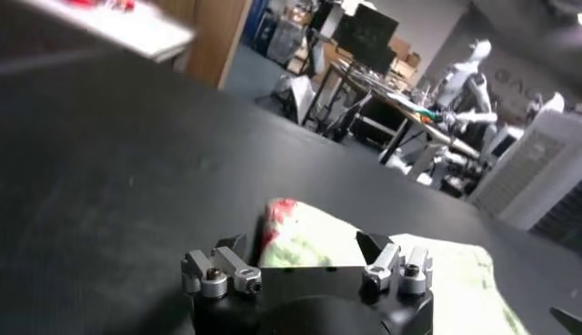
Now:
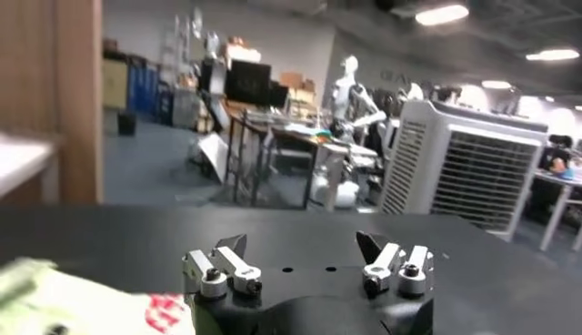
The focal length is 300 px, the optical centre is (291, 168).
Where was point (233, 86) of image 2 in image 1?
[350, 33]
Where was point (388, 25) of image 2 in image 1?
[535, 16]
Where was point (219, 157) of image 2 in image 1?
[304, 102]
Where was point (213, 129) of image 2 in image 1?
[304, 72]
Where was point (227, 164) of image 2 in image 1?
[309, 111]
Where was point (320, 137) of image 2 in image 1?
[423, 117]
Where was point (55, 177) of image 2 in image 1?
[185, 62]
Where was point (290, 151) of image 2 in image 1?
[372, 121]
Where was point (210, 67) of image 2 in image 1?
[331, 6]
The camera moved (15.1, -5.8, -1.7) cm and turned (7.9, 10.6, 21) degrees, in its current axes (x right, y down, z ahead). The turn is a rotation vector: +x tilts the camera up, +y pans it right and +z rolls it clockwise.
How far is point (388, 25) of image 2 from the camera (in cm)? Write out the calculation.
Same point in image 1: (535, 16)
Lens distortion: small
With the camera's turn undone = (535, 16) rotated by (-7.9, -10.6, -21) degrees = (393, 22)
Parallax in x = 393 − 388 = 5 px, too small to triangulate
Depth by eye ≈ 738.3 cm
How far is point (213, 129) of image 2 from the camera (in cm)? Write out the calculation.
Same point in image 1: (304, 72)
Lens distortion: small
With the camera's turn undone = (304, 72) rotated by (-7.9, -10.6, -21) degrees = (222, 126)
Parallax in x = 222 − 213 = 9 px, too small to triangulate
Depth by eye ≈ 403.7 cm
